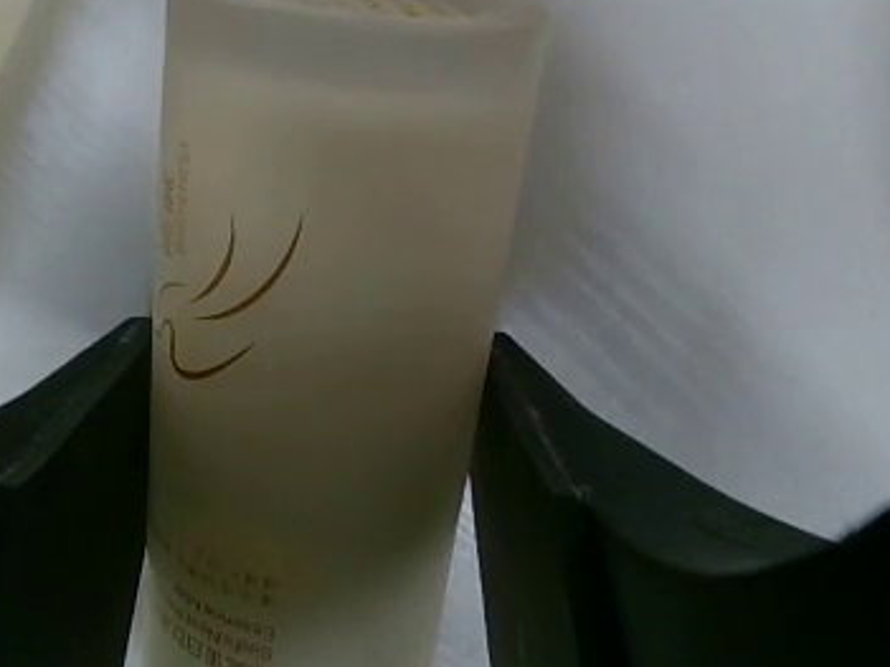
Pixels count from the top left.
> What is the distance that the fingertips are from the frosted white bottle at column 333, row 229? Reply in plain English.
About 1.8 inches from the frosted white bottle at column 333, row 229.
